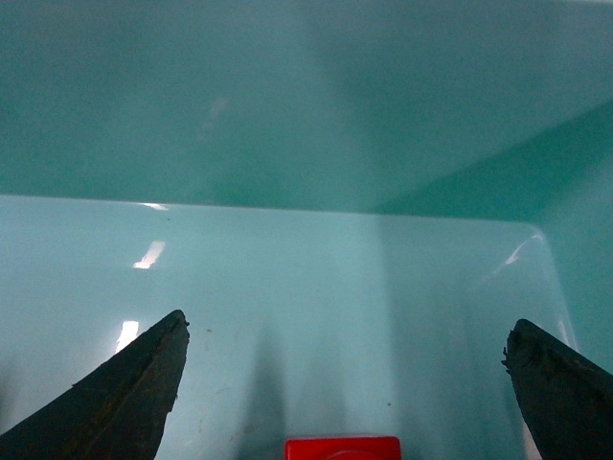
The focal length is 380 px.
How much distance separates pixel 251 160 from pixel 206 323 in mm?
64

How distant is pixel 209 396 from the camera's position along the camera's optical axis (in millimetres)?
135

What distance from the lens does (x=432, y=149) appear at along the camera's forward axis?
0.136m

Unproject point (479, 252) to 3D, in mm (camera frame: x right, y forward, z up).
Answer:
(73, 167, -6)

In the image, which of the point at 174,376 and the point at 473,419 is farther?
the point at 473,419

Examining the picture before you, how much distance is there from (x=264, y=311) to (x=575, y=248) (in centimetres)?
12.8

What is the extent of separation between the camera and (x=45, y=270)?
0.497ft

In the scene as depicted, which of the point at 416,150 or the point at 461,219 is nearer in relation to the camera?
the point at 416,150

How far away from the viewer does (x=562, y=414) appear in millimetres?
80

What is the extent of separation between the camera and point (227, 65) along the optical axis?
0.110 m

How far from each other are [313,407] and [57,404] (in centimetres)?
8.7

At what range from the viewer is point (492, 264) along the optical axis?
6.49 inches

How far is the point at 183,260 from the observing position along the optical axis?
0.512ft

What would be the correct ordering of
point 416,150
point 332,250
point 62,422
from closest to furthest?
point 62,422
point 416,150
point 332,250

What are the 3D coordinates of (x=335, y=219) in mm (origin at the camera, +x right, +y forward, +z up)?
(10, 168, 8)

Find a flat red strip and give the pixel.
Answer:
(344, 447)

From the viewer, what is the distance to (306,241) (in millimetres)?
163

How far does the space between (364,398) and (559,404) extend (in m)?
0.070
